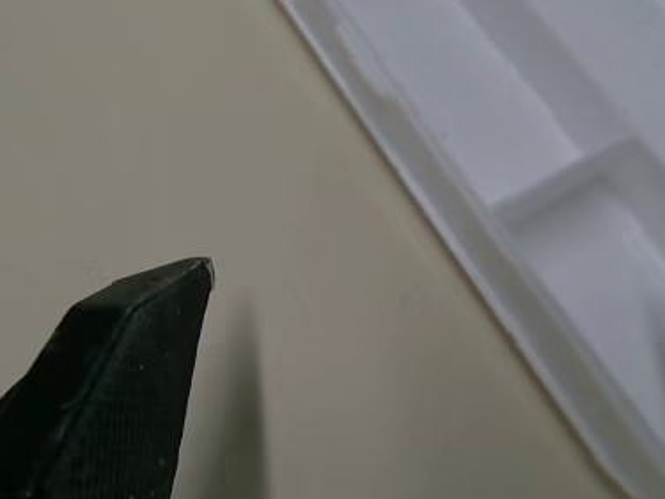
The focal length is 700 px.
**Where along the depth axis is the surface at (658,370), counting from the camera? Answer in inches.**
4.7 inches

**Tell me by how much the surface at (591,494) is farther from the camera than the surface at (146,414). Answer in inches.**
1.4 inches

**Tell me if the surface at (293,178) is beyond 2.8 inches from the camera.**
yes

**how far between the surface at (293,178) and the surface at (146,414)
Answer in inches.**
2.5 inches

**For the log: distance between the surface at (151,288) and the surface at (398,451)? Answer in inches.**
2.1 inches

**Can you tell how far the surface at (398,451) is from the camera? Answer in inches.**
4.6 inches

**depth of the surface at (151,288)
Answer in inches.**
3.4 inches

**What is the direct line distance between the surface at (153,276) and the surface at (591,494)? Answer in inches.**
3.1 inches

